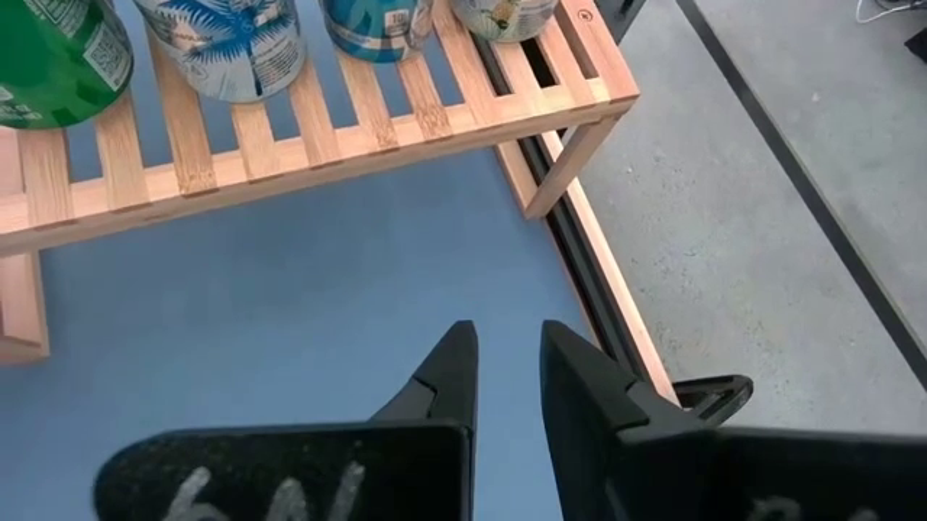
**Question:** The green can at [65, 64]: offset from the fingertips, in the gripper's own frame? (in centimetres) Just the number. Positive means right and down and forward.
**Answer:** -16, -6, 9

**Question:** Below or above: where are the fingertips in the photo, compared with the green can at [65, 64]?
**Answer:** Below.

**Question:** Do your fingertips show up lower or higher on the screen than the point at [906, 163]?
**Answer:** Lower.

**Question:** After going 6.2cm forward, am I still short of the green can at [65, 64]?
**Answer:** Yes.

